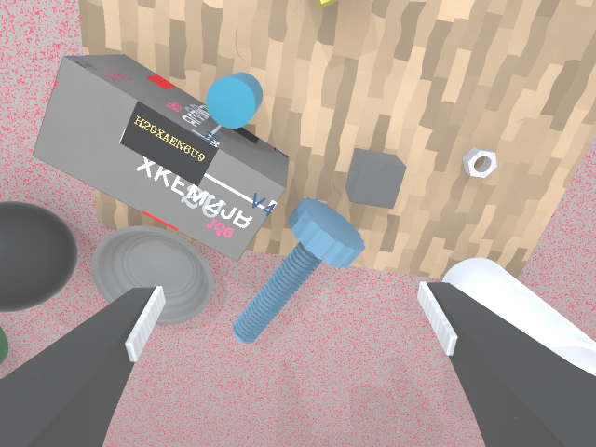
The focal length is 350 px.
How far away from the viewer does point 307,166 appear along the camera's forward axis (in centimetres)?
22.3

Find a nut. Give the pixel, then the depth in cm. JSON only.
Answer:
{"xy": [486, 165], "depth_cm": 21.8}

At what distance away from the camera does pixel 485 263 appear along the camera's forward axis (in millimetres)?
245

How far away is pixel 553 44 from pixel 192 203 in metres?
0.211

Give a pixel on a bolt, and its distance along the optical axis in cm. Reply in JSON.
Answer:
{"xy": [318, 238], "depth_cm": 19.4}

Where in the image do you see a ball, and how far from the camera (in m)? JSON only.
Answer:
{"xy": [33, 255], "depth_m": 0.194}

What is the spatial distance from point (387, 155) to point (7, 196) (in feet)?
0.812

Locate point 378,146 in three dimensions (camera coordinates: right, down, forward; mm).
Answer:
(50, -47, 218)

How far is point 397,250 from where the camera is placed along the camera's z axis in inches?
9.85

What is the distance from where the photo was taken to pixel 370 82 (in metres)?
0.201

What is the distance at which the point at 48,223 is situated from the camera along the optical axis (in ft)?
0.681

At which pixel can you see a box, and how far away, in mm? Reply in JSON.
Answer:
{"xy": [159, 152], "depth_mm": 160}

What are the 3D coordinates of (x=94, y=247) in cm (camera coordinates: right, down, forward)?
(-14.4, 1.7, 25.0)

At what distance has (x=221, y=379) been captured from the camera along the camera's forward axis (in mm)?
309

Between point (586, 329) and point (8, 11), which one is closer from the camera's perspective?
point (8, 11)

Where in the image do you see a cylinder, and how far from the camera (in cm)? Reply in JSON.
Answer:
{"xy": [234, 100], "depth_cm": 16.8}

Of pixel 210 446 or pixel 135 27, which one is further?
pixel 210 446

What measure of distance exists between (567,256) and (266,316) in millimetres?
218

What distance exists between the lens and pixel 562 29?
19.0 cm

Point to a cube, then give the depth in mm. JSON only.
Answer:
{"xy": [374, 178], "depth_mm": 199}

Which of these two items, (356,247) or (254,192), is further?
(356,247)

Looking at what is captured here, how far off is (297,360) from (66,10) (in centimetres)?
28.2

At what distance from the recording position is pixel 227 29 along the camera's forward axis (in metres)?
0.190
